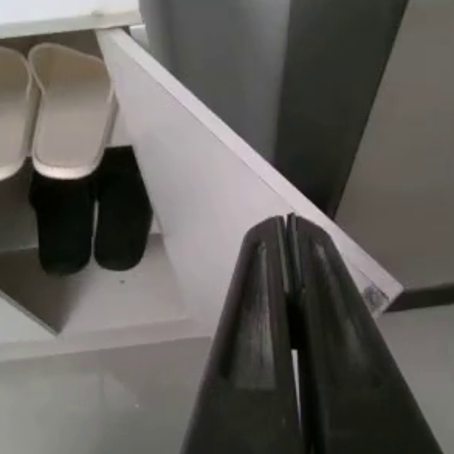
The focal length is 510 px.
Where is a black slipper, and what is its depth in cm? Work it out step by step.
Location: (61, 199)
Edge pixels: (37, 223), (92, 223)
Size in pixels = 92 - 37 = 55 px
Actual size ≈ 8.2 cm
Distance from the camera = focal length · actual size / size in pixels = 510 · 8.2 / 55 = 76.0 cm
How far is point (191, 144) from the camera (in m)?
0.372
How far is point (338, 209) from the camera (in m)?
0.664
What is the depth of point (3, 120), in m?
0.584
